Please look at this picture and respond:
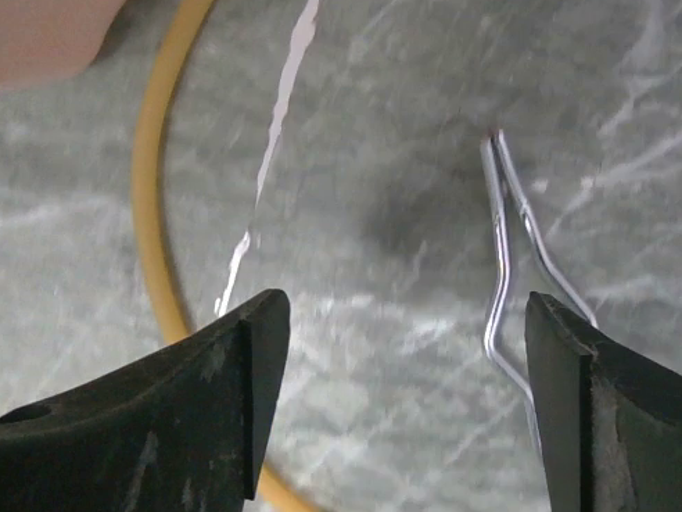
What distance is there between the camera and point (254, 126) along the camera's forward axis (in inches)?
7.28

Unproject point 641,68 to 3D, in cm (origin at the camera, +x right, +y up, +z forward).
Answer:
(8.1, 5.1, 15.1)

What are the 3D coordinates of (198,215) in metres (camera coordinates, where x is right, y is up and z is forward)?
(-0.044, 0.013, 0.197)

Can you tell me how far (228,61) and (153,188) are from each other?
46 millimetres

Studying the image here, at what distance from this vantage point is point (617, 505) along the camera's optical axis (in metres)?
0.075

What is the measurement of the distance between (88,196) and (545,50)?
149 millimetres

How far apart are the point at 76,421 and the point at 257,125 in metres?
0.123

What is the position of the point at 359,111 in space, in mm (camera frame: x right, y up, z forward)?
(6, 42, 175)

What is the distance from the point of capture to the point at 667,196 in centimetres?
15.7

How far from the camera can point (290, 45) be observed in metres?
0.176

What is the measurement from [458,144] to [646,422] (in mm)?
117

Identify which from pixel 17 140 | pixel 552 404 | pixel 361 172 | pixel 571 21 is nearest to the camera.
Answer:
pixel 552 404

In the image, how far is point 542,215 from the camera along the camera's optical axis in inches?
6.63

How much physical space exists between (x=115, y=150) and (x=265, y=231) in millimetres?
54

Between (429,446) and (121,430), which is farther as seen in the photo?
(429,446)

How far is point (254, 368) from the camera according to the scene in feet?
0.411

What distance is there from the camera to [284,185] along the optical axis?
187 millimetres

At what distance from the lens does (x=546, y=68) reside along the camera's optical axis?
158 mm

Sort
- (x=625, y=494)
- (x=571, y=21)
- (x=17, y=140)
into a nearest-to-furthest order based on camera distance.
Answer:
(x=625, y=494), (x=571, y=21), (x=17, y=140)

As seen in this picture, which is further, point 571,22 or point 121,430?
point 571,22

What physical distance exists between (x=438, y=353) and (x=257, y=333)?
3.05 inches

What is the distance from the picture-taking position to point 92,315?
0.712 ft

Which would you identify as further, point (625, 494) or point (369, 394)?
point (369, 394)
